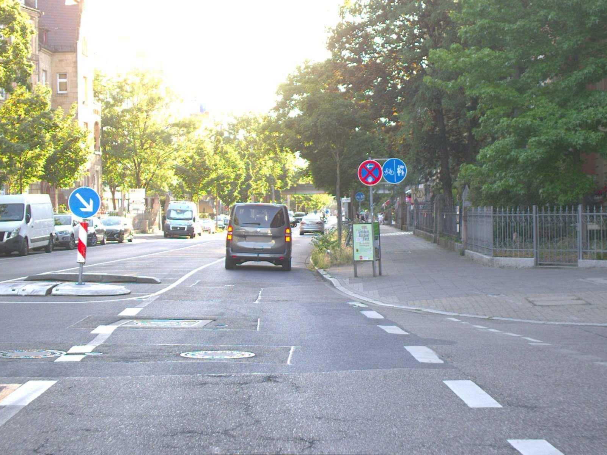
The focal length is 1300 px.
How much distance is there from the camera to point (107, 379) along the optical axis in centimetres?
1190

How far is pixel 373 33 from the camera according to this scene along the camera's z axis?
154ft

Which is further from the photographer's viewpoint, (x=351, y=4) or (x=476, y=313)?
(x=351, y=4)

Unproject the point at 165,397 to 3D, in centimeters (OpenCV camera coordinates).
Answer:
(-113, 139, 1069)

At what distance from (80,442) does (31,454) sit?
50cm

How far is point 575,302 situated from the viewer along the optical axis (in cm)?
2060

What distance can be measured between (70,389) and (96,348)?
3260mm

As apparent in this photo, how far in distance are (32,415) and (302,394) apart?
2.39 m

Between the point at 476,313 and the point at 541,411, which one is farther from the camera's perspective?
the point at 476,313

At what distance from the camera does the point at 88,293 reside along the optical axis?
76.6 ft

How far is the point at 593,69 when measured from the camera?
34435 mm

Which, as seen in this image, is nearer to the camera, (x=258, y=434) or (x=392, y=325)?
(x=258, y=434)

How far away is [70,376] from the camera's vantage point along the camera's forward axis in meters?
12.1

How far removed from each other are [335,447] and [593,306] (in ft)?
40.0

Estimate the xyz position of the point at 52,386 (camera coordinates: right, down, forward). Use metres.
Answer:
(-2.19, 1.38, 11.34)

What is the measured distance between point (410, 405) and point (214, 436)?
2.01 metres

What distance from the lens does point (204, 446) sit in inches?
335

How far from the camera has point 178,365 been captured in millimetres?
12747

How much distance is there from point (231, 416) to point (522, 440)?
86.8 inches

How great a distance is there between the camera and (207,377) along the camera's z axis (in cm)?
1190

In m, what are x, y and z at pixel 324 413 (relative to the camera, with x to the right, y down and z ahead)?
(0.16, 1.40, 9.85)

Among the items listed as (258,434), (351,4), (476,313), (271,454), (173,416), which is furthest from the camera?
(351,4)

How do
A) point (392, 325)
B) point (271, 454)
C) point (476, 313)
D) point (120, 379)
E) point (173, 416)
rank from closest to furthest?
point (271, 454), point (173, 416), point (120, 379), point (392, 325), point (476, 313)
